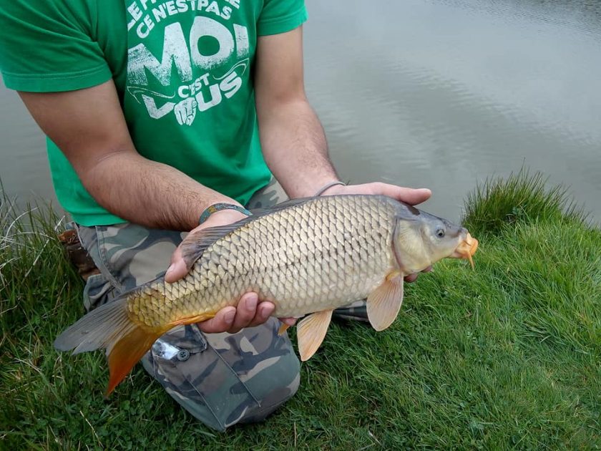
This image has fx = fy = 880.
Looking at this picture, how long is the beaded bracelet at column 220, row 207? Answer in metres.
~0.063 m

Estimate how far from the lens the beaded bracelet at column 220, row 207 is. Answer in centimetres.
~122.0 cm

